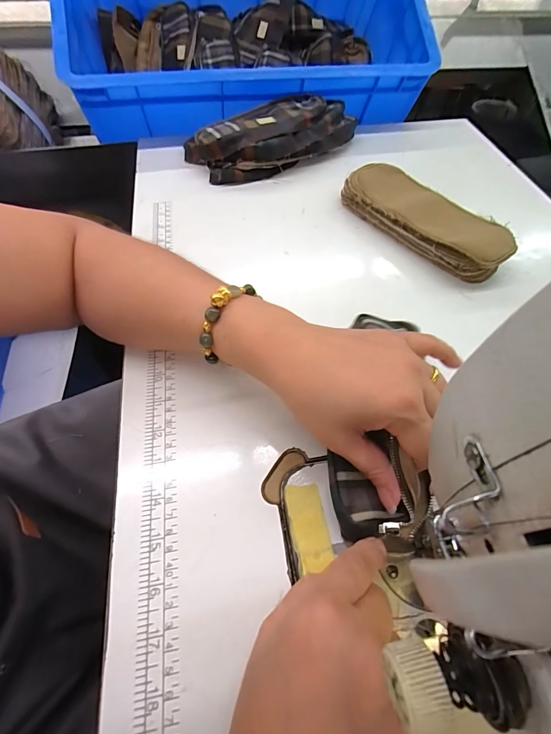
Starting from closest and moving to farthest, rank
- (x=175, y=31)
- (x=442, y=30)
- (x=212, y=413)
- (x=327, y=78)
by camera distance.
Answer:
(x=212, y=413) < (x=327, y=78) < (x=175, y=31) < (x=442, y=30)

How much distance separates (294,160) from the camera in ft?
1.52

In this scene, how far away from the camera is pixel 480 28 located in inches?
30.51

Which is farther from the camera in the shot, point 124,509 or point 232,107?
point 232,107

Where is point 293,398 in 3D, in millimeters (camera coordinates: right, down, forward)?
(12, 21, 223)

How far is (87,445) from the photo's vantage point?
40.9 centimetres

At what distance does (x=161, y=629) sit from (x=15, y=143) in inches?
25.19

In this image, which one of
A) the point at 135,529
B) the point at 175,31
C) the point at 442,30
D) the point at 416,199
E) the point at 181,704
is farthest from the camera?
the point at 442,30

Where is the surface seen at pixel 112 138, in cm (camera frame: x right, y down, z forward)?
(-24.5, -34.3, 51.1)

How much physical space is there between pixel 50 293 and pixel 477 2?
1.06 meters

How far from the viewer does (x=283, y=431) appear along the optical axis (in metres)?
0.27

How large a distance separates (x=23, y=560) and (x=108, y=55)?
748 millimetres

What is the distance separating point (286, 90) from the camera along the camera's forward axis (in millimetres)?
475

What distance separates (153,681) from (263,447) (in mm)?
145

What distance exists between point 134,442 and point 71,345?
0.59m

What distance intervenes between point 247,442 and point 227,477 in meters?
0.03

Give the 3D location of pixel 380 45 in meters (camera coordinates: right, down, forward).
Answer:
(0.193, -0.589, 0.621)

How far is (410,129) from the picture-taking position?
537mm

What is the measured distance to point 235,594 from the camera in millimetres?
208

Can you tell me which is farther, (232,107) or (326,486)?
(232,107)

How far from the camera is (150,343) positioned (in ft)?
0.94

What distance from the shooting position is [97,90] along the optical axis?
0.44 m

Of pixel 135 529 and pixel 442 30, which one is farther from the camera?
pixel 442 30
